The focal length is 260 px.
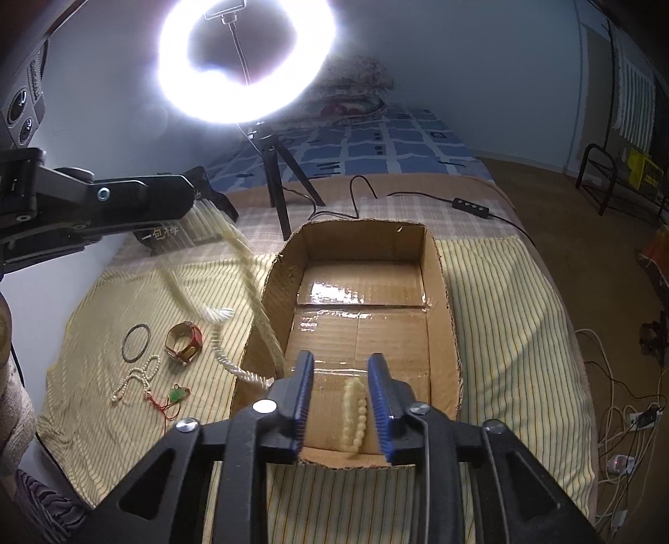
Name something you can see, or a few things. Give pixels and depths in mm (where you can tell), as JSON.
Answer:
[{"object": "short cream bead strand", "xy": [356, 414]}, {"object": "tripod", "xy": [280, 188], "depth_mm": 393}, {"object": "floor", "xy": [619, 402]}, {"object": "green pendant", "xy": [178, 393], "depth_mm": 250}, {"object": "black bangle", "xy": [136, 342]}, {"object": "red-strap watch", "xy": [184, 341]}]

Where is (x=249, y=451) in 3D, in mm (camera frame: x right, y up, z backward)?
(-22, -41, -54)

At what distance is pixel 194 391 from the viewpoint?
10.10 inches

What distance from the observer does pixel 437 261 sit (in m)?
0.25

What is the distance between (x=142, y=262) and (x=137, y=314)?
173 millimetres

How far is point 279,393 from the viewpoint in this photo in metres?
0.08

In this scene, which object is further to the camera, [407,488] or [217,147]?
[217,147]

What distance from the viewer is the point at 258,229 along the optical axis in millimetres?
453

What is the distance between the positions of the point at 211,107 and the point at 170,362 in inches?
14.96

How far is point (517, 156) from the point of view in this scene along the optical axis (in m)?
1.27

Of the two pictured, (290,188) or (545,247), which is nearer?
(290,188)

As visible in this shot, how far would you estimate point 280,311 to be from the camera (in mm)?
279

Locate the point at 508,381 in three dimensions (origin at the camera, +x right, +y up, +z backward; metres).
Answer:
(0.179, -0.095, -0.212)

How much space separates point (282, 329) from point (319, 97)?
102.7 centimetres

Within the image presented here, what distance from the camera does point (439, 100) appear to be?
1130 mm

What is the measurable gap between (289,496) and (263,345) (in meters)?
0.15

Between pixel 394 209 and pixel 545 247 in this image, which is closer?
pixel 394 209

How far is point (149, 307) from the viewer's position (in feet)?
1.18
